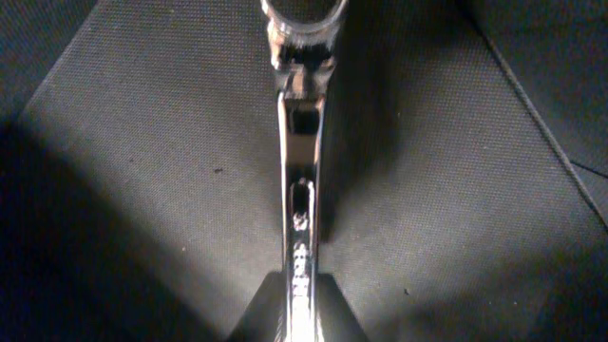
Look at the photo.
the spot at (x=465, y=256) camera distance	10 cm.
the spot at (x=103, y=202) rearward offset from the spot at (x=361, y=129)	3 cm.
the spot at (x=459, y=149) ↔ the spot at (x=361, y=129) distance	3 cm.
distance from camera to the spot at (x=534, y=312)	10 cm.
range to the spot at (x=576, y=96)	8 cm.
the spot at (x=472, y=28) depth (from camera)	8 cm.
